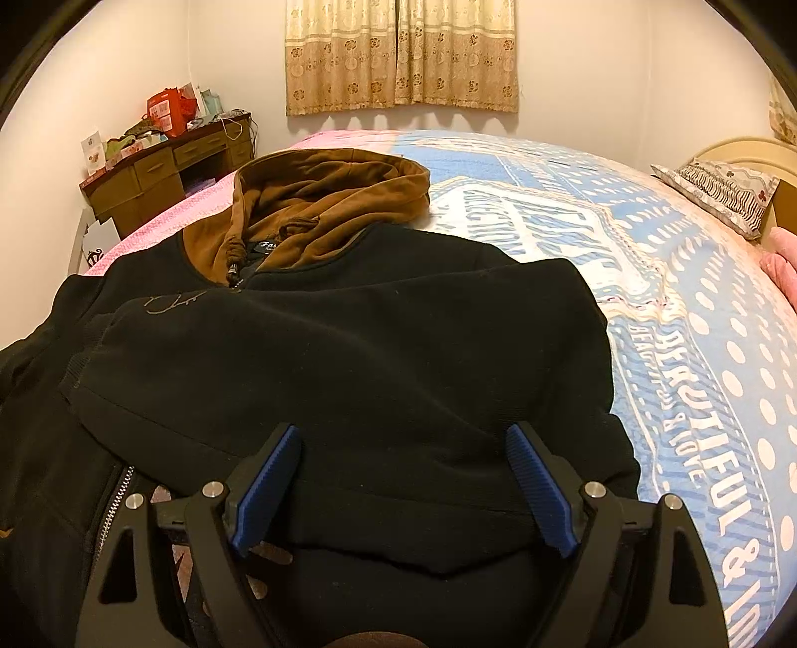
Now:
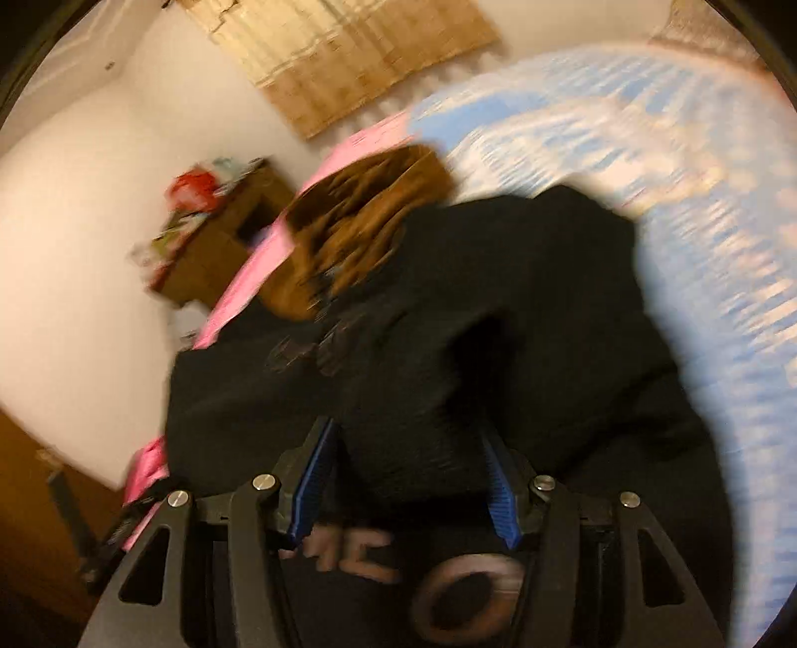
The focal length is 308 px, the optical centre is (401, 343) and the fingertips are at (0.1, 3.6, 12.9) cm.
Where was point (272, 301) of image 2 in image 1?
[193, 247]
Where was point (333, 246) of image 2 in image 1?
[278, 220]
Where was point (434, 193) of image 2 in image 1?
[408, 213]
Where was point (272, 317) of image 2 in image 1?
[188, 265]
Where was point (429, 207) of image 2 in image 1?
[400, 225]
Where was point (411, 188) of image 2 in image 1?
[390, 197]
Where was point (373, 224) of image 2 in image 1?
[335, 215]
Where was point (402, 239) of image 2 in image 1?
[361, 242]
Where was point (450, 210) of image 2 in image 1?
[423, 237]
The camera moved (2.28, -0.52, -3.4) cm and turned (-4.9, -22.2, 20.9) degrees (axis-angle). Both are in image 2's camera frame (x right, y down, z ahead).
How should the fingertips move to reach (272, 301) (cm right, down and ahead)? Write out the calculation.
In image 1: (193, 247)
Lens distortion: too large to triangulate
Depth by eye: about 33.3 cm
Right of the camera: about -15.0 cm
Down from the camera: about -4.9 cm
From the fingertips = (right, down, depth) - fingertips = (-15.0, -4.9, 33.3) - (0.1, 3.6, 12.9) = (-15.1, -8.5, 20.4) cm
Would the fingertips close on that exact spot? no
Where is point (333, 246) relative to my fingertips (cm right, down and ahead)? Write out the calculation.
In image 1: (278, 220)
Lens distortion: too large to triangulate
Depth by eye: about 32.7 cm
Right of the camera: about -7.6 cm
Down from the camera: about -10.8 cm
From the fingertips = (right, down, depth) - fingertips = (-7.6, -10.8, 32.7) - (0.1, 3.6, 12.9) = (-7.7, -14.4, 19.8) cm
Would the fingertips close on that exact spot? no
